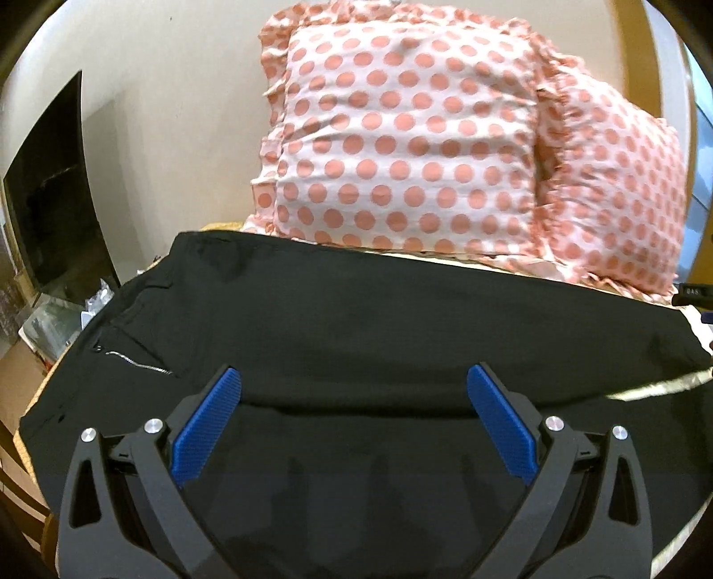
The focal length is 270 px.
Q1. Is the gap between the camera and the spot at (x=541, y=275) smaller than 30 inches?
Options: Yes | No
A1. Yes

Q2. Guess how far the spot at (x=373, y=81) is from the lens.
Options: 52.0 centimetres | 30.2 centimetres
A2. 30.2 centimetres

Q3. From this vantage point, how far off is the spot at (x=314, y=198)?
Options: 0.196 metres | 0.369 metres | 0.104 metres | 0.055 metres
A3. 0.369 metres

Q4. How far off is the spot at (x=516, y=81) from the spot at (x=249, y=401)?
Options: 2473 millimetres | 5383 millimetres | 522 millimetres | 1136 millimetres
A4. 522 millimetres

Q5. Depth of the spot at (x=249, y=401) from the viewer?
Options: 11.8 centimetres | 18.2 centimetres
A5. 18.2 centimetres

